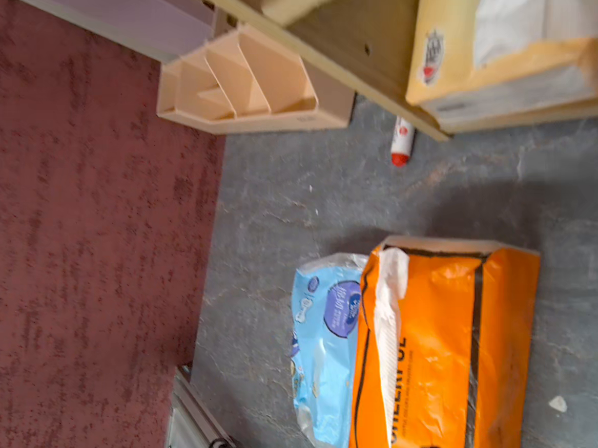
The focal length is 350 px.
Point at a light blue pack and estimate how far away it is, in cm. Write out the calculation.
Pixel: (324, 345)
Endpoints: (312, 442), (332, 255)
Span in the image = √((332 - 312)² + (442 - 255)²) = 188 px
Real span ≈ 15.6 cm
Distance = focal length × real span / span in the image = 350 × 15.6 / 188 = 29.0 cm
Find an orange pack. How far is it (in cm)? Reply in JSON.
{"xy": [440, 355], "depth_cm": 18.0}
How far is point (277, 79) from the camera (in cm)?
37.0
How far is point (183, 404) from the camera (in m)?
0.622
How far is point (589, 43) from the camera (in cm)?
14.8
